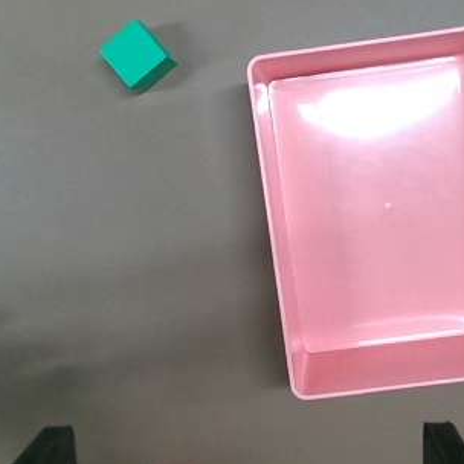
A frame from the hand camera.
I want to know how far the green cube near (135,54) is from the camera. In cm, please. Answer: 57.7 cm.
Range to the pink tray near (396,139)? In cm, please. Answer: It's 62.1 cm away.
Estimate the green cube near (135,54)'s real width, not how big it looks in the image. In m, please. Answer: About 0.051 m across.
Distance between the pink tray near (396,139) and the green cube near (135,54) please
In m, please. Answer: ~0.278 m
